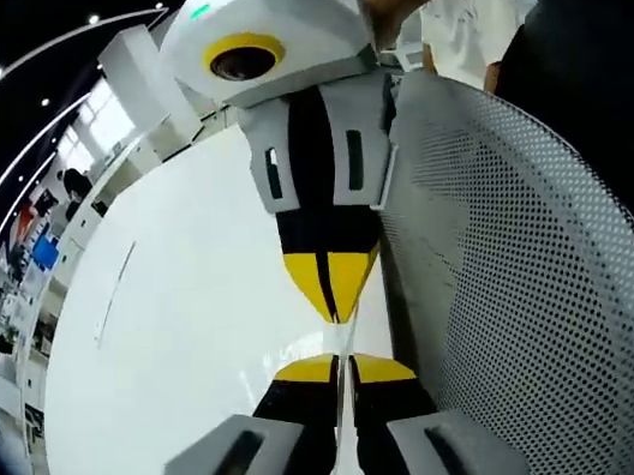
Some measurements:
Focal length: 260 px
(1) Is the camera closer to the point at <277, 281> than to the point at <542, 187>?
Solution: No
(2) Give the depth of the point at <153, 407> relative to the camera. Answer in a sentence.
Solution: In this image, the depth of the point at <153, 407> is roughly 23.6 centimeters.
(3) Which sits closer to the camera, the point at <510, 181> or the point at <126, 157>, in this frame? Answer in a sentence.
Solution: Between the point at <510, 181> and the point at <126, 157>, the lens is nearest to the point at <510, 181>.
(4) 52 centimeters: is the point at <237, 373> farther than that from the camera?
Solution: No
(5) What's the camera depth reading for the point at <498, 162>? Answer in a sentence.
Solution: The camera is separated from the point at <498, 162> by 12.6 centimeters.
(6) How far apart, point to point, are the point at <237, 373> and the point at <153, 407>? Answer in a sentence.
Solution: The point at <237, 373> and the point at <153, 407> sit about 16.8 centimeters from each other.
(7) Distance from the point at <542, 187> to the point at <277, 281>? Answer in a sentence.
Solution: The distance separating the point at <277, 281> and the point at <542, 187> is roughly 27.1 centimeters.
